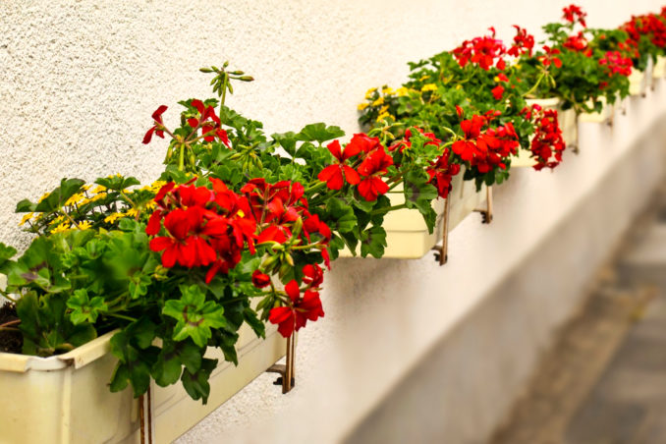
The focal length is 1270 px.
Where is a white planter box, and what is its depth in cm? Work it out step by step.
Pixel: (415, 226)
Edges: (340, 256), (484, 187)
Apparent span = sqrt((484 - 340)^2 + (256 - 187)^2) = 160 px
True span ≈ 29.7 cm
Depth = focal length * true span / apparent span = 1270 * 29.7 / 160 = 235.7 cm
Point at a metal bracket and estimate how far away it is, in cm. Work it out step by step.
Pixel: (445, 237)
Edges: (440, 265), (448, 197)
Apparent span = sqrt((448 - 440)^2 + (265 - 197)^2) = 68 px
True span ≈ 14.1 cm
Depth = focal length * true span / apparent span = 1270 * 14.1 / 68 = 263.3 cm
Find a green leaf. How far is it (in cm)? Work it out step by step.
Pixel: (194, 315)
Edges: (170, 300), (210, 332)
Apparent span = sqrt((210 - 170)^2 + (332 - 300)^2) = 51 px
True span ≈ 5.6 cm
Depth = focal length * true span / apparent span = 1270 * 5.6 / 51 = 139.5 cm
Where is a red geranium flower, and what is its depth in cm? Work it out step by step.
Pixel: (296, 310)
Edges: (278, 327), (316, 292)
Apparent span = sqrt((316 - 278)^2 + (327 - 292)^2) = 52 px
True span ≈ 6.1 cm
Depth = focal length * true span / apparent span = 1270 * 6.1 / 52 = 149.0 cm
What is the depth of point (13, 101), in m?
1.765
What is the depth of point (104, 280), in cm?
142.5
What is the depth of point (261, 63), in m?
2.476
